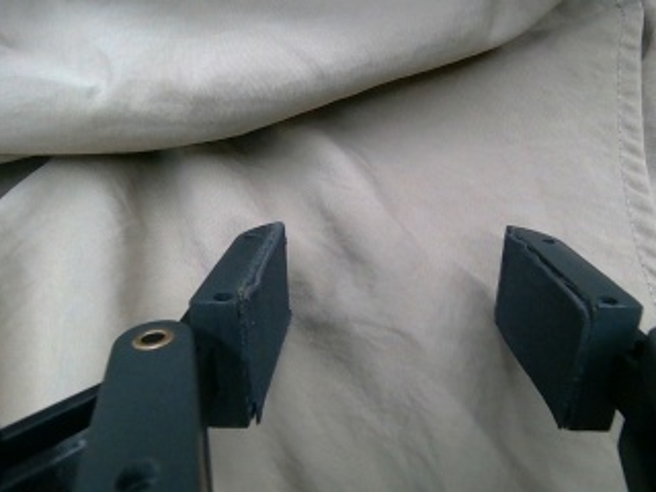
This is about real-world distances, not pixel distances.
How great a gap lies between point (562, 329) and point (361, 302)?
0.070 meters

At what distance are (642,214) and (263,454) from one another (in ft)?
0.417

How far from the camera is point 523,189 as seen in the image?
0.145 m

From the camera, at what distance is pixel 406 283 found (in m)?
0.135

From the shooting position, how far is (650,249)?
0.398 feet

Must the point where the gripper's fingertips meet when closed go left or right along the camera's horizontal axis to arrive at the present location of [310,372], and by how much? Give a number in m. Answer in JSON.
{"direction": "left", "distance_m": 0.021}

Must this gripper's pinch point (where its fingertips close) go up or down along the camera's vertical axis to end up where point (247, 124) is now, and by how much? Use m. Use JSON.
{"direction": "up", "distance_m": 0.048}

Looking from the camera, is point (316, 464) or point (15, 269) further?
point (15, 269)

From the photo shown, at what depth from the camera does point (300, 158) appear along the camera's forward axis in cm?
16.2

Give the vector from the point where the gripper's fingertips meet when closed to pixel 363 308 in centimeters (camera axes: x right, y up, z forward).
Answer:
(-0.5, -1.2, 2.3)

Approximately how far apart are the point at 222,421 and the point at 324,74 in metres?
0.113

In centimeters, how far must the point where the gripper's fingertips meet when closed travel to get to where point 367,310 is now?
2.6

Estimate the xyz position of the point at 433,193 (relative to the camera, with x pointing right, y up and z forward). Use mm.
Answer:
(37, 18, 152)

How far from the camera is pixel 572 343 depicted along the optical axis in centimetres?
6.9

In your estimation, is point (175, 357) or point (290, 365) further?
point (290, 365)

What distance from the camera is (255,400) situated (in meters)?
0.079

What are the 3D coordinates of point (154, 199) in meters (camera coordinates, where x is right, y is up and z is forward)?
(-0.062, 0.016, 0.163)

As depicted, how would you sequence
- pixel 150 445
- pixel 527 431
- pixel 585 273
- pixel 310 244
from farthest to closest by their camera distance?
pixel 310 244, pixel 527 431, pixel 585 273, pixel 150 445

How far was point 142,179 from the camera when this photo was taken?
6.61 inches

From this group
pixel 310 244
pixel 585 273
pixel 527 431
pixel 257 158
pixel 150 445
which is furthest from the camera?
pixel 257 158

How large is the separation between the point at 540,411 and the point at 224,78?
0.131 metres

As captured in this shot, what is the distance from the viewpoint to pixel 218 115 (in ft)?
0.490

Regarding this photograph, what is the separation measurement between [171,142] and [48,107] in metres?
0.038

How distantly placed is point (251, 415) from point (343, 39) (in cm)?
12.2

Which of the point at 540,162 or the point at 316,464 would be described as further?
the point at 540,162

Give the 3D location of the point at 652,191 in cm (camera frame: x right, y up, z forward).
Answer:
(10.0, 1.7, 12.9)

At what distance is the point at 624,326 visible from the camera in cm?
6.4
